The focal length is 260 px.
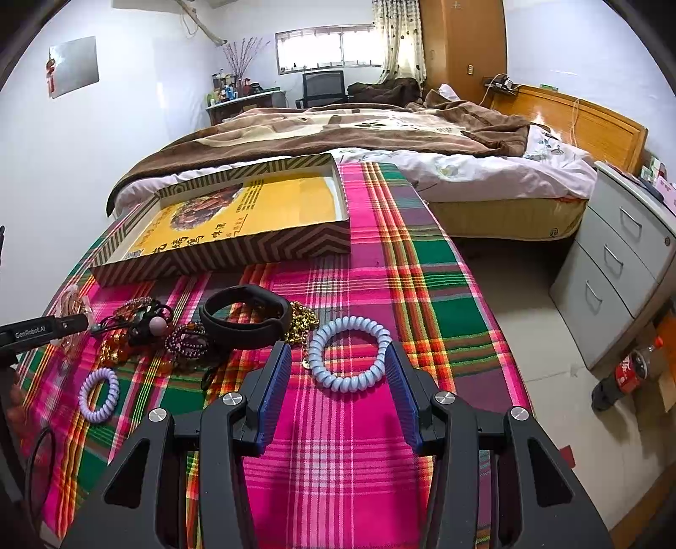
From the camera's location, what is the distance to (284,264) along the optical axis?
23.3cm

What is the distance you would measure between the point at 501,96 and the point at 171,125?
263.1 cm

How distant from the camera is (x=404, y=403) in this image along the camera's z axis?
0.271 ft

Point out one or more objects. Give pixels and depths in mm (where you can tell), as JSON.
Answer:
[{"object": "pale blue coil hair tie", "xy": [351, 355]}, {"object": "lilac coil tie", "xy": [99, 395]}, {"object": "gold chain", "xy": [302, 323]}, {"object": "black wristband", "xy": [245, 317], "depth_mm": 189}]

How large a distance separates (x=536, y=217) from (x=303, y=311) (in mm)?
837

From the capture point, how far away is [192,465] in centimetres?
10.7

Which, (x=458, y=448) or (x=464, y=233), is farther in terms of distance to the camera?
(x=464, y=233)

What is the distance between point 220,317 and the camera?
191mm

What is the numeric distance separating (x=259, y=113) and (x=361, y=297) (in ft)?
6.35

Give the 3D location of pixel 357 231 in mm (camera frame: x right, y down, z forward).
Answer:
(22, -54, 265)

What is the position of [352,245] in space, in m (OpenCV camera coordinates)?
(0.016, -0.036, 0.247)

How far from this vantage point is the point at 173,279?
0.765ft

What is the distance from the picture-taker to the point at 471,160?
62.1 cm

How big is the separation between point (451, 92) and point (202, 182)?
201.4 centimetres

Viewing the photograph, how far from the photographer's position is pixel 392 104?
1.90 meters

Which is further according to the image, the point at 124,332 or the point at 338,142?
the point at 338,142

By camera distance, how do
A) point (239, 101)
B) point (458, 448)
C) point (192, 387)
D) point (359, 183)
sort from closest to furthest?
point (458, 448) → point (192, 387) → point (359, 183) → point (239, 101)

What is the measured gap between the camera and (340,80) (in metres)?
2.05
